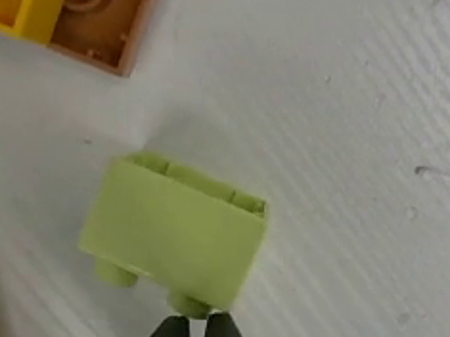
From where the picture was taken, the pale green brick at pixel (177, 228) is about 0.14 m away.
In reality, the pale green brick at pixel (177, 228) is 0.03 m wide.
